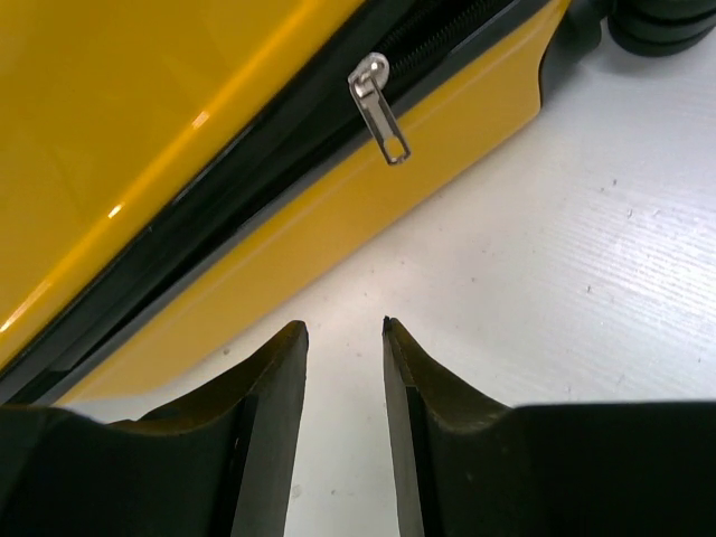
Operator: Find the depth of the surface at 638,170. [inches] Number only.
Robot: 9.0
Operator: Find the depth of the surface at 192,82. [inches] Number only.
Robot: 5.6
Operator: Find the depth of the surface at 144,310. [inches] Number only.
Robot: 8.0
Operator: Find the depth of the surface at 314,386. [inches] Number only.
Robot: 11.3
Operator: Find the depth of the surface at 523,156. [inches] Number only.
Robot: 10.1
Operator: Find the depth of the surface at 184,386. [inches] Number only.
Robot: 13.2
